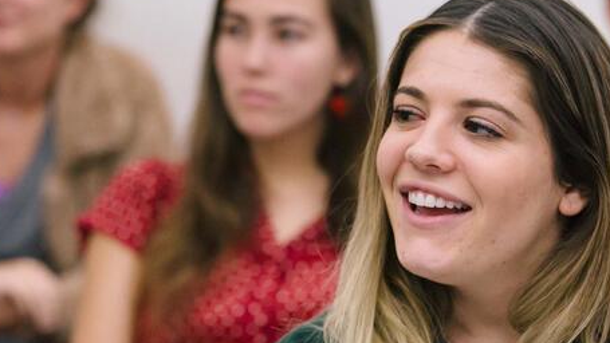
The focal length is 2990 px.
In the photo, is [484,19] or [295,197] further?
[295,197]

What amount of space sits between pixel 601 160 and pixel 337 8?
203cm

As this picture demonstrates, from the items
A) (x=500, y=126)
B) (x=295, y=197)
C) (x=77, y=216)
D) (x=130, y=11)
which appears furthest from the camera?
(x=130, y=11)

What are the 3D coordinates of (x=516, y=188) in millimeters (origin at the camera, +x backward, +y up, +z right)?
(-3338, -19, 236)

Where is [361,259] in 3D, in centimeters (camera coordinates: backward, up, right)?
(-351, -10, 7)

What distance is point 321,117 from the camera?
5.48 metres

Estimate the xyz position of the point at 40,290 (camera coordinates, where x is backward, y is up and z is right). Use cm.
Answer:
(-626, -25, -55)

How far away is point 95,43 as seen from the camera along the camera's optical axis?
7.03 meters

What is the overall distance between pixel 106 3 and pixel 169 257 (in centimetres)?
251

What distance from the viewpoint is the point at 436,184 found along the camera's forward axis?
3.30 m

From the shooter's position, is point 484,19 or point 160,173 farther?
point 160,173

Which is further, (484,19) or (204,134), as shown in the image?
(204,134)

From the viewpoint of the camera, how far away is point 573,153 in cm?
339

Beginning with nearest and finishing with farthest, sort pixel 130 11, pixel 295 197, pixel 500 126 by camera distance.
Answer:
pixel 500 126 < pixel 295 197 < pixel 130 11

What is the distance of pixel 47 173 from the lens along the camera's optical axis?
6.70m

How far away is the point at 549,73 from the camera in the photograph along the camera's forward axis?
10.8 ft

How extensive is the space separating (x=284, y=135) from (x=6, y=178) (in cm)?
157

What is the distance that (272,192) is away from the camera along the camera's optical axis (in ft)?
17.5

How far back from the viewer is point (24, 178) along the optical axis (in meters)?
6.73

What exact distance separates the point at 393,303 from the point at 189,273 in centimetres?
165

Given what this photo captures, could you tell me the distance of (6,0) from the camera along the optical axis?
686 centimetres

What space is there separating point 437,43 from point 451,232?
0.23 m

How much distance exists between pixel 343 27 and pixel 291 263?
0.53 meters
